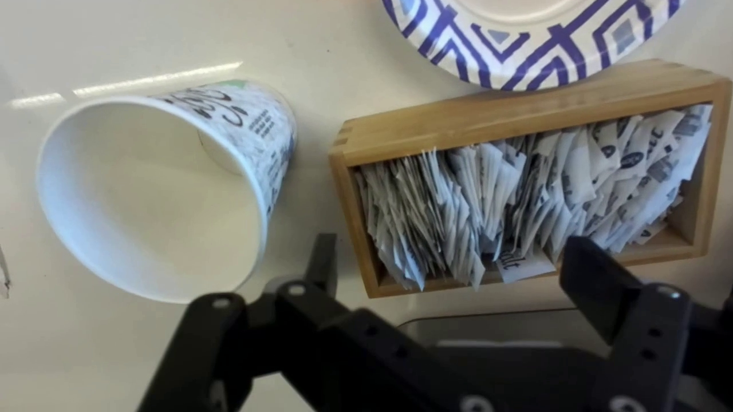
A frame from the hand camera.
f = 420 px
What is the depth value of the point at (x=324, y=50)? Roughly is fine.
24 centimeters
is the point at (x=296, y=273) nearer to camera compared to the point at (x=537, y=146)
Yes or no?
no
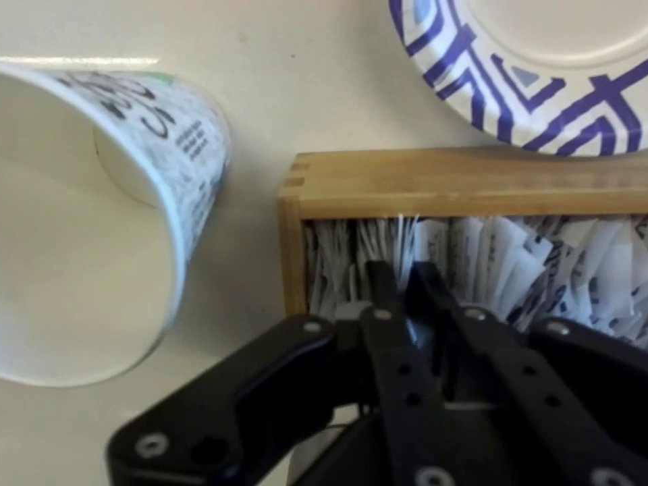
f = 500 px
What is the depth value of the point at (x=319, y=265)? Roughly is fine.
19 centimeters
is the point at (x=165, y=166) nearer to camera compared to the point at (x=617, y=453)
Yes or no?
no
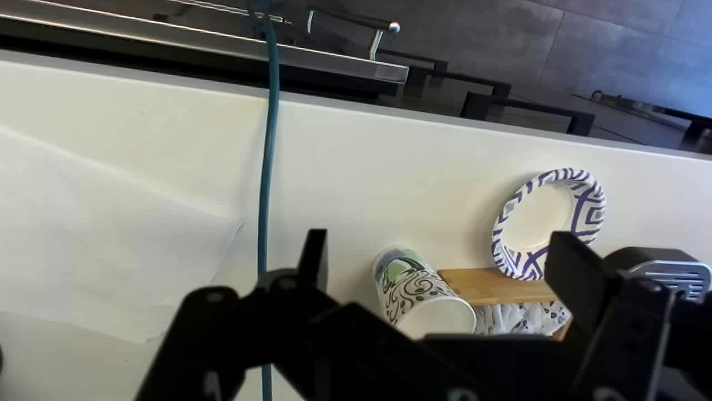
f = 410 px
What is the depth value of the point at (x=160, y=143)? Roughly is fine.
37 centimeters
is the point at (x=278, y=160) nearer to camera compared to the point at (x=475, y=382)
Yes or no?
no
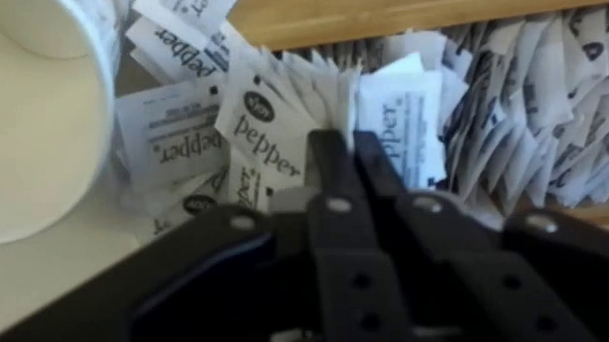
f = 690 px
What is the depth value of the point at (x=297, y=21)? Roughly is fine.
21 centimeters
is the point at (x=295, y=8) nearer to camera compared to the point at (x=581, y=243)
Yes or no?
no
